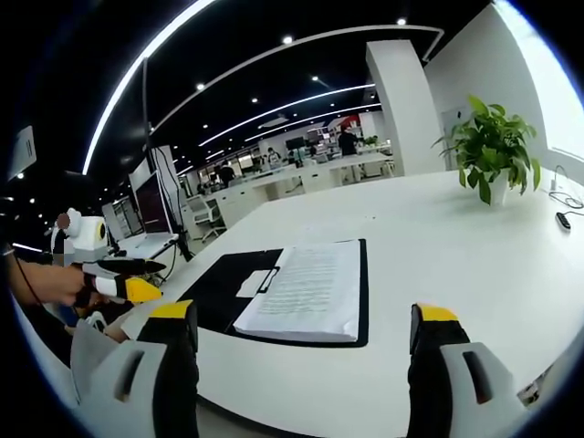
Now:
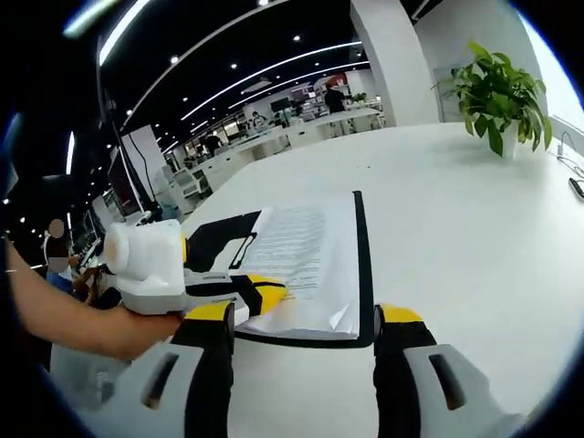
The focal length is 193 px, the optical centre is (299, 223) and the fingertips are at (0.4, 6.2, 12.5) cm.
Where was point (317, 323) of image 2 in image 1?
[327, 330]
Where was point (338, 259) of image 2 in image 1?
[345, 289]
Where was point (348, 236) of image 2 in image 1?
[353, 273]
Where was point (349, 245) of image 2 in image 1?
[354, 279]
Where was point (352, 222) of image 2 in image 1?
[357, 262]
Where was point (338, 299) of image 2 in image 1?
[344, 315]
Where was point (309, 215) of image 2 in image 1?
[322, 256]
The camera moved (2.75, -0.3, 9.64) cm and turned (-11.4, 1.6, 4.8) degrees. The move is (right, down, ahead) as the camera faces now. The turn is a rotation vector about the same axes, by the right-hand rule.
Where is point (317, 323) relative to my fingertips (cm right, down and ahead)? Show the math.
Match in image 1: (327, 330)
Lens distortion: too large to triangulate
Depth ≈ 17.6 cm
Right of the camera ≈ 1.8 cm
Down from the camera ≈ 10.1 cm
From the fingertips = (right, down, depth) - fingertips = (1.8, 10.1, 17.6) - (0.4, 6.2, 12.5) = (1.4, 3.9, 5.1) cm
Between the fingers? no
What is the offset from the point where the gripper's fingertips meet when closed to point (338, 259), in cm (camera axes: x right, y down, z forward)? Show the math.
Match in image 1: (345, 289)
Lens distortion: too large to triangulate
Depth ≈ 24.6 cm
Right of the camera = (x - centre x) × depth / focal length = (338 - 299) × 24.6 / 193 = 5.0 cm
Down from the camera = (y - centre y) × depth / focal length = (259 - 223) × 24.6 / 193 = 4.6 cm
From the fingertips = (right, down, depth) - fingertips = (5.0, 4.6, 24.6) - (0.4, 6.2, 12.5) = (4.6, -1.6, 12.1) cm
Between the fingers? no
